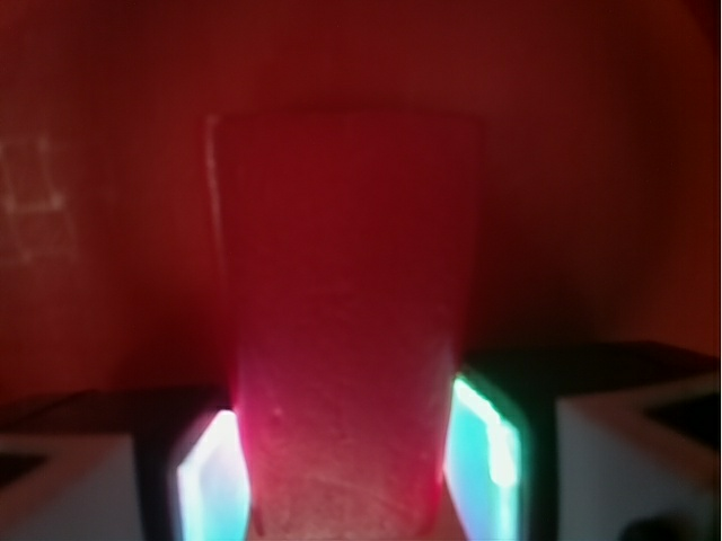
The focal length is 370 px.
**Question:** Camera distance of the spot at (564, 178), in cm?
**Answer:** 6.7 centimetres.

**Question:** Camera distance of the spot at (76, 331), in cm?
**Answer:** 6.7 centimetres.

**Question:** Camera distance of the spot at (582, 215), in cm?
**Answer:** 6.9 centimetres.

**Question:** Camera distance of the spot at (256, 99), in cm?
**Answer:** 5.9 centimetres.

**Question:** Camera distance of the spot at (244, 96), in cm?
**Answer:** 5.9 centimetres.

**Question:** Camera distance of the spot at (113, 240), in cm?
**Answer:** 6.3 centimetres.

